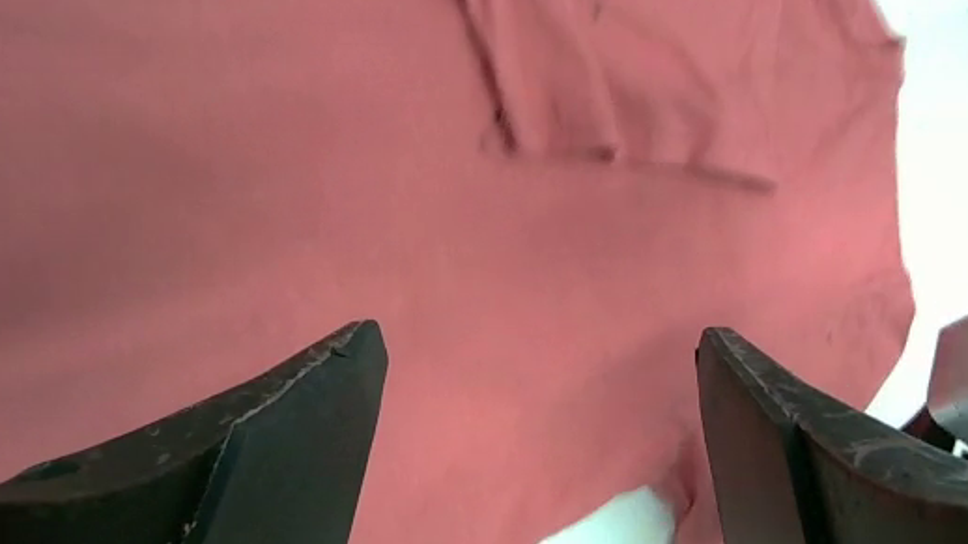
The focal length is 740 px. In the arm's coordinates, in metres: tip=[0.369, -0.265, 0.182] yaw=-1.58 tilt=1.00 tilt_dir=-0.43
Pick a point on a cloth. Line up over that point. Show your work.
Cloth: at (243, 154)
Going straight down, the gripper lands at: (335, 300)
Error right in the picture ≈ -0.033 m
Error up in the picture ≈ 0.054 m
Picture right, in the arm's axes = (cos(yaw), sin(yaw)) = (cos(-1.58), sin(-1.58)) = (-0.009, -1.000)
Picture up, in the arm's axes = (-sin(yaw), cos(yaw)) = (1.000, -0.009)
Move = error right × picture right + error up × picture up = -0.033 × (-0.009, -1.000) + 0.054 × (1.000, -0.009) = (0.054, 0.033) m
Target = tip + move = (0.369, -0.265) + (0.054, 0.033) = (0.423, -0.232) m
Distance to move = √(0.054² + 0.033²) = 0.063 m
Lined up already (within 0.02 m)? 0.063 ≥ 0.02, so no
